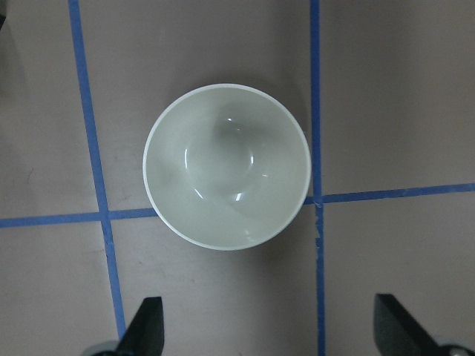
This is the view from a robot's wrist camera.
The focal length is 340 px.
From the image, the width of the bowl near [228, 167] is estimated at 0.137 m.
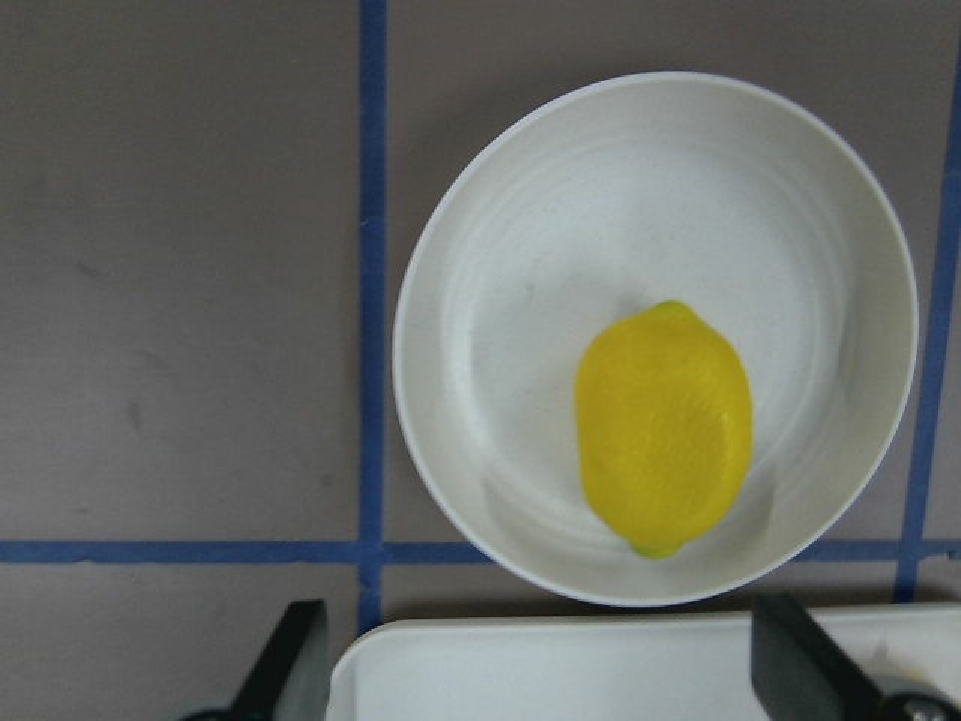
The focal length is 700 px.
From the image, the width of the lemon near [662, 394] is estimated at 0.061 m.
